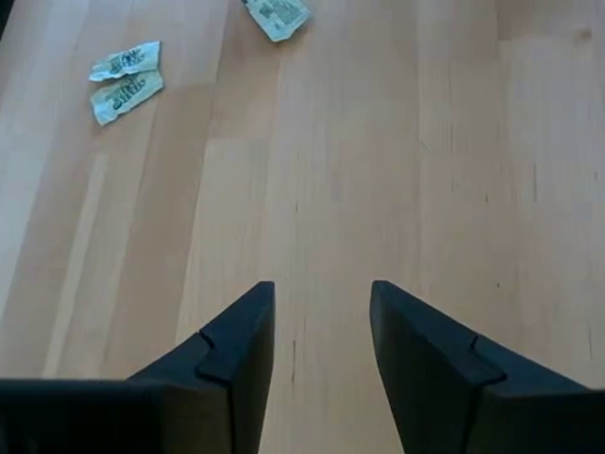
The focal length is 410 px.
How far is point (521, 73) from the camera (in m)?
0.24
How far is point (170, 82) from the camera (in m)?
0.32
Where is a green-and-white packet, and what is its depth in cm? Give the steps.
Location: (131, 90)
Endpoints: (94, 111), (161, 76)
Size in pixels = √((161 − 94)² + (111 − 76)²) = 76 px
True size ≈ 6.2 cm
Depth = focal length × true size ÷ size in pixels = 410 × 6.2 ÷ 76 = 33.4 cm
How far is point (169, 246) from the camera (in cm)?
26.9
